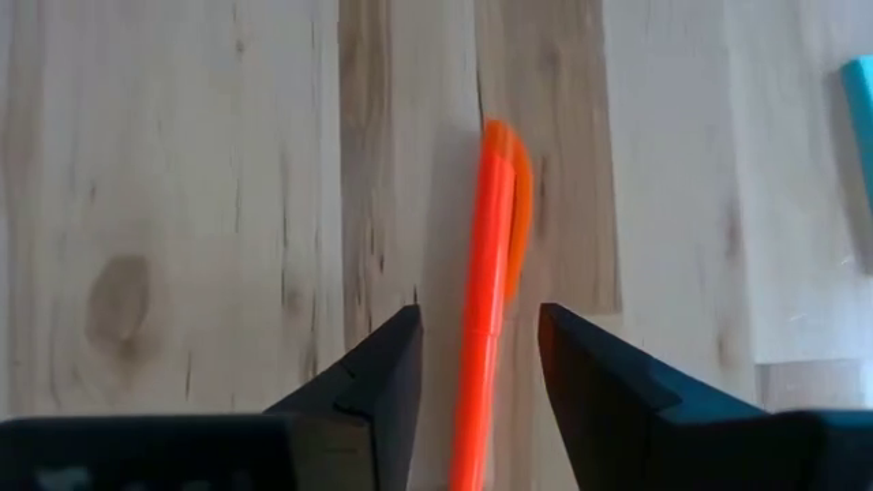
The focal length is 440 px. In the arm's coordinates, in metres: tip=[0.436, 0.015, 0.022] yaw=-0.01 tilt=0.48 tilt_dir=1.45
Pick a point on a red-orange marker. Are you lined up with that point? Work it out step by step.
Red-orange marker: pixel (486, 273)
Spot straight below the gripper: (478, 317)
Gap right in the image ≈ 0.002 m
Gap up in the image ≈ 0.013 m
Image right, in the arm's axes = (cos(yaw), sin(yaw)) = (cos(-0.01), sin(-0.01)) = (1.000, -0.010)
Image up, in the arm's axes = (-sin(yaw), cos(yaw)) = (0.010, 1.000)
Move = gap right · image right + gap up · image up = 0.002 · (1.000, -0.010) + 0.013 · (0.010, 1.000) = (0.002, 0.013) m
Target = tip + move = (0.436, 0.015) + (0.002, 0.013) = (0.438, 0.028) m
Length of the move = √(0.002² + 0.013²) = 0.013 m
Lined up (within 0.02 m)? 0.013 < 0.02, so yes
